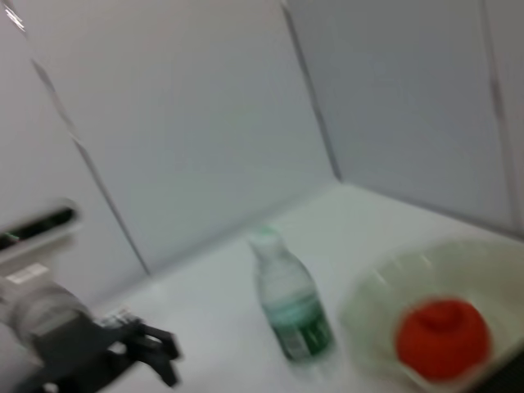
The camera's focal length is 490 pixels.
The range from the camera to the bottle is 0.49 m.
To fit around the bottle, the fingers should spread 0.06 m.
